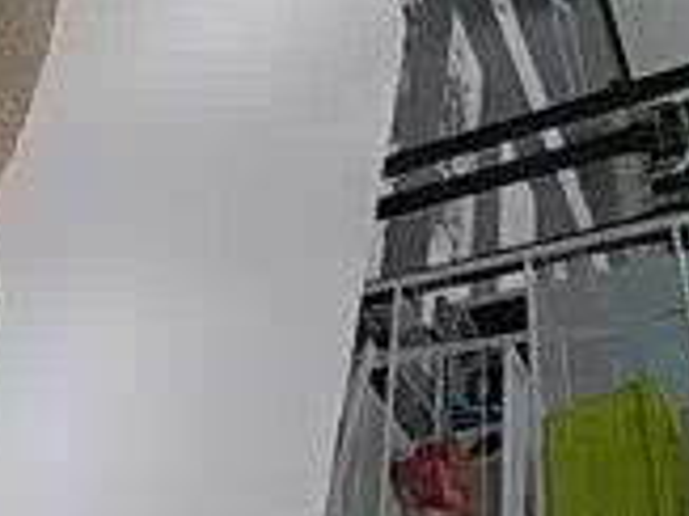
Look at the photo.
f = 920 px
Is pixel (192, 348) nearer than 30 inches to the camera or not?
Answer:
Yes.
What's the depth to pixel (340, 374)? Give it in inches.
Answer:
19.9 inches.
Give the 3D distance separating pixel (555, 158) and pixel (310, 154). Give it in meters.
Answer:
1.932 meters.
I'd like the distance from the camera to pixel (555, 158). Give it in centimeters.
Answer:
237.9 centimeters.
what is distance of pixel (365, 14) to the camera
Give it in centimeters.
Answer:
68.8 centimeters.
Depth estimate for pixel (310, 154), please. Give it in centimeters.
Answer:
53.9 centimeters.
